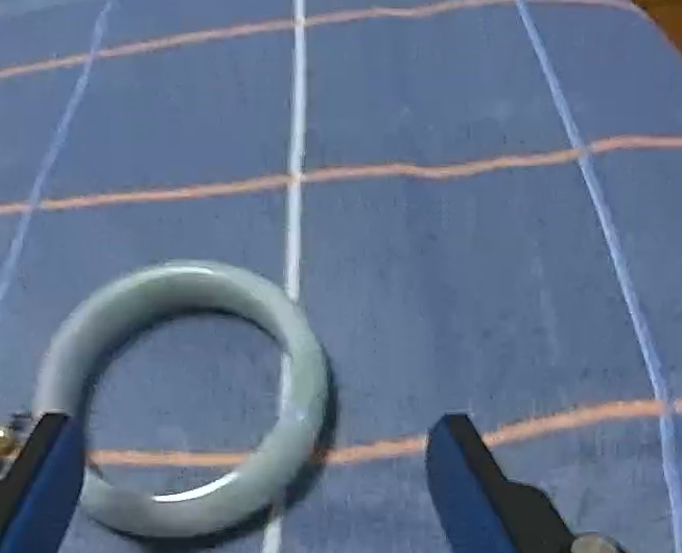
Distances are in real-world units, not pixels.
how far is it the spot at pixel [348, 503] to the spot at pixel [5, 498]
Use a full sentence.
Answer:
The direct distance between the spot at pixel [348, 503] and the spot at pixel [5, 498] works out to 7.9 cm.
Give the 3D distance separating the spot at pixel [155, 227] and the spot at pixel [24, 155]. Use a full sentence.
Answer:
Between the spot at pixel [155, 227] and the spot at pixel [24, 155], the distance is 7.5 cm.
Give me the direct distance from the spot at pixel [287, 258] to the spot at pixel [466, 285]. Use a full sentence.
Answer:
In the real scene, the spot at pixel [287, 258] and the spot at pixel [466, 285] are separated by 5.1 cm, point to point.
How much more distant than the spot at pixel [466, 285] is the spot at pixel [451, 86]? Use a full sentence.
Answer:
The spot at pixel [451, 86] sits deeper in the scene than the spot at pixel [466, 285], by 4.8 cm.
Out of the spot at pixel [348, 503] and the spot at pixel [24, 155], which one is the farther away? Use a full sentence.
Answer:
Looking at the spot at pixel [348, 503] and the spot at pixel [24, 155], the one further back is the spot at pixel [24, 155].
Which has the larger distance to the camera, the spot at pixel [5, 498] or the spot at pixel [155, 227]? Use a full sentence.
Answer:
Checking the spot at pixel [5, 498] against the spot at pixel [155, 227], the farther from the camera turns out to be the spot at pixel [155, 227].
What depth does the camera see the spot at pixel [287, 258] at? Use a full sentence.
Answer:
The spot at pixel [287, 258] has a depth from the camera of 18.1 cm.
